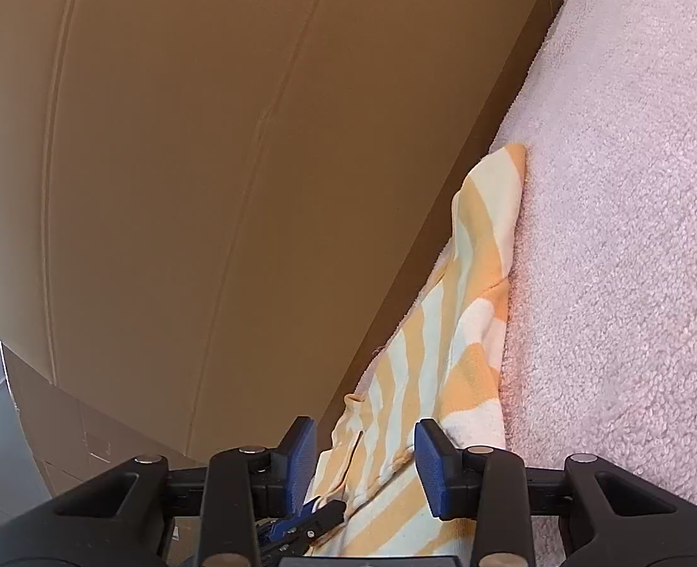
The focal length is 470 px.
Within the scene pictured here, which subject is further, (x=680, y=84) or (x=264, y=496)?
(x=680, y=84)

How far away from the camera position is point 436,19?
0.272 m

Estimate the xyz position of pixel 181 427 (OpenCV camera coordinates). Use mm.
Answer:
(-207, 174, 539)

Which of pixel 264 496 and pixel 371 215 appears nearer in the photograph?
pixel 264 496

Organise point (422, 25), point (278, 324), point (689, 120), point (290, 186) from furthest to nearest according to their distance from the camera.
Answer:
point (278, 324)
point (290, 186)
point (422, 25)
point (689, 120)

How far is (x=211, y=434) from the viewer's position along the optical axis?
1.762 feet

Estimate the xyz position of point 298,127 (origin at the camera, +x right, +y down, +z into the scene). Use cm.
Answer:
(-3.6, -11.1, 32.5)

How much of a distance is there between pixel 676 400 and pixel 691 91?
0.108m

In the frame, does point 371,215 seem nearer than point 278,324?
Yes

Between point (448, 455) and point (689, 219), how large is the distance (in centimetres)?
10.0

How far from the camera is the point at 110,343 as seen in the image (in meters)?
0.477

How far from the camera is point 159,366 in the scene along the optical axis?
483mm

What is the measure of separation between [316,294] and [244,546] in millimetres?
346

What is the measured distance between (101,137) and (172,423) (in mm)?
352

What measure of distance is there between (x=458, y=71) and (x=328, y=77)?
0.088m

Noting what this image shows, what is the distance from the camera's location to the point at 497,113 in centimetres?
30.4

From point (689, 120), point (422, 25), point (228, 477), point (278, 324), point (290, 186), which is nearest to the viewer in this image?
point (228, 477)

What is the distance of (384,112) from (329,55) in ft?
0.182

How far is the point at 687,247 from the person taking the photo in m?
0.112

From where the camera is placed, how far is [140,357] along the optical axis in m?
0.481

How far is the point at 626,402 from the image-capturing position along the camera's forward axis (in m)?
0.116

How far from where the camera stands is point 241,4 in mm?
279

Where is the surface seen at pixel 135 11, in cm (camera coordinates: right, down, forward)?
(-16.1, -20.6, 28.8)
